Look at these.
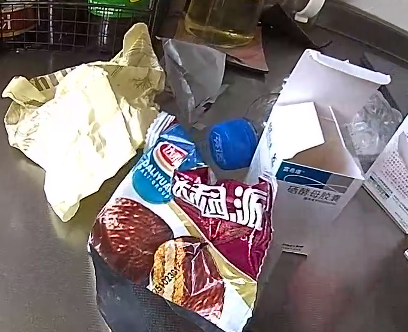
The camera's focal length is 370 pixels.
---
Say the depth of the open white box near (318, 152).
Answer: 16.2 cm.
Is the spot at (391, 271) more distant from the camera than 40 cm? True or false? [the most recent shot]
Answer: False.
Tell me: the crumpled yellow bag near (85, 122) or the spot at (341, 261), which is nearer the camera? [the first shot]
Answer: The crumpled yellow bag near (85, 122).
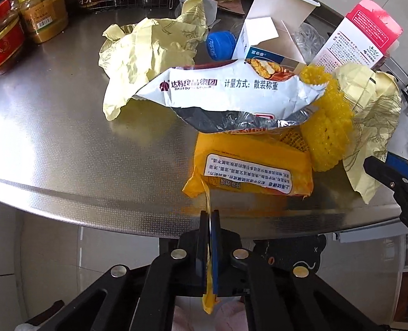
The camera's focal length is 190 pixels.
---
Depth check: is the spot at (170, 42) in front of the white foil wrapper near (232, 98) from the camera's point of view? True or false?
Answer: False.
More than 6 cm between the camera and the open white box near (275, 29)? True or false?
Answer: True.
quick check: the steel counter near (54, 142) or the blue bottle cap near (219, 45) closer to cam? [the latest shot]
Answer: The steel counter.
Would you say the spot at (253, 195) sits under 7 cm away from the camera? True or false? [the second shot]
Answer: False.
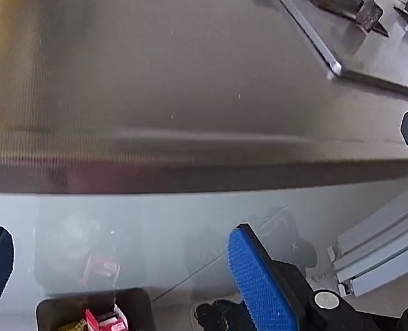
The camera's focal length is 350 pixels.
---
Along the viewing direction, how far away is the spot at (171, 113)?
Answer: 21.2 cm.
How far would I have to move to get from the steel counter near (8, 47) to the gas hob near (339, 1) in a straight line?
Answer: 46.1 cm.
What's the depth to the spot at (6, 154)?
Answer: 15.2 cm.
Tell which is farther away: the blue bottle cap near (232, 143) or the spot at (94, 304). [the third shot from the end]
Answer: The blue bottle cap near (232, 143).
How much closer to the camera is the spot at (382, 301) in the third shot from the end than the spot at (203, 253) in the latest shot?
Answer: 26.5 cm.
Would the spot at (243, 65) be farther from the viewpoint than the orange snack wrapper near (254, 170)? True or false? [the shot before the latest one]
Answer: False.
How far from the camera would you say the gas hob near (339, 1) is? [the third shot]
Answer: 46.0 cm.
